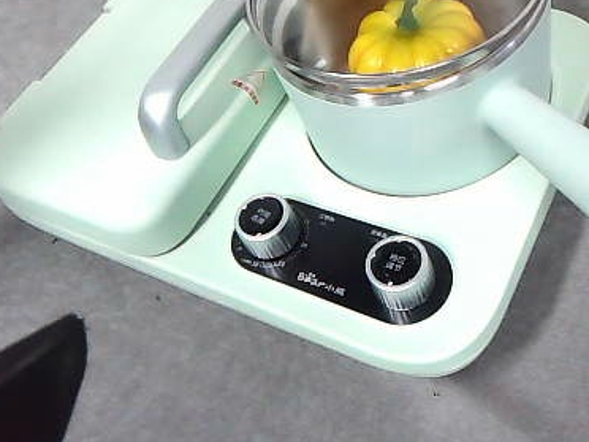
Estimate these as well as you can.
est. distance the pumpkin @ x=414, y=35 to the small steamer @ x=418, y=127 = 7 cm.
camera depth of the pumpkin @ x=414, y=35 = 38 cm.
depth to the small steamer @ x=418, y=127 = 35 cm.
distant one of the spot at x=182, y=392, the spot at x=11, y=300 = The spot at x=11, y=300.
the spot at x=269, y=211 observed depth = 40 cm.
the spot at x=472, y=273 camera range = 36 cm.
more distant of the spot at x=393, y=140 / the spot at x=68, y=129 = The spot at x=68, y=129.
